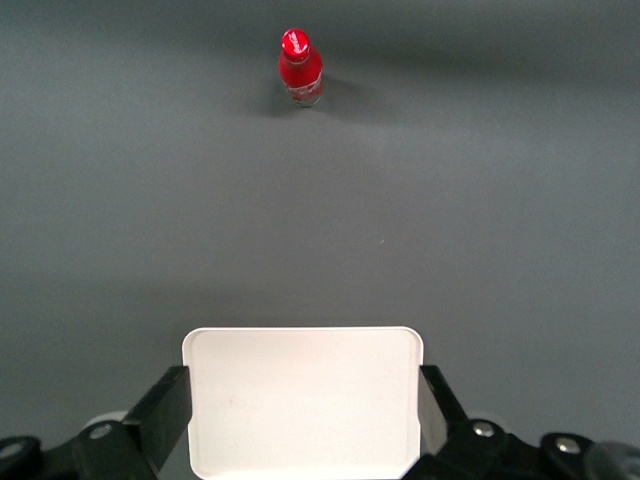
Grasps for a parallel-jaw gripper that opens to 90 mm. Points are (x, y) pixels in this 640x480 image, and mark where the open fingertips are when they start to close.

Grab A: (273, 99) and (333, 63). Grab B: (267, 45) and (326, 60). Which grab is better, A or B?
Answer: B

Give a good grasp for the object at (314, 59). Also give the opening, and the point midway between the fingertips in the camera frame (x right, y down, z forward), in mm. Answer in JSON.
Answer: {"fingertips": [[280, 87], [320, 29]], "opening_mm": 75, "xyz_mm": [-26, -196, 414]}

